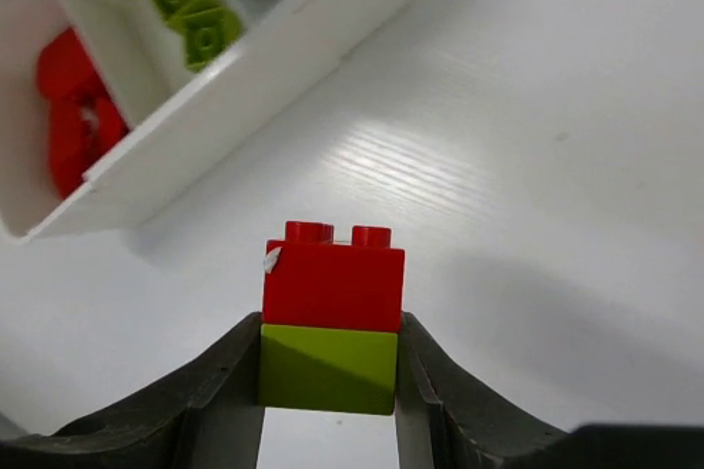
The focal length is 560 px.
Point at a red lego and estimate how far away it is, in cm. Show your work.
Pixel: (325, 284)
Endpoints: (268, 272), (403, 281)
Apparent span = √((403 − 268)² + (281 − 272)²) = 135 px
True span ≈ 3.1 cm
Distance from the camera = focal length × true span / apparent span = 560 × 3.1 / 135 = 12.9 cm
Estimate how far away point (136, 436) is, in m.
0.069
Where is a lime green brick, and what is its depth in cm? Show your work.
Pixel: (315, 369)
Endpoints: (324, 409), (330, 329)
Apparent span = √((330 − 324)² + (409 − 329)²) = 80 px
True span ≈ 1.8 cm
Distance from the camera = focal length × true span / apparent span = 560 × 1.8 / 80 = 12.6 cm
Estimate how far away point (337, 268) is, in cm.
12.6
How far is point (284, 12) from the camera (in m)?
0.248
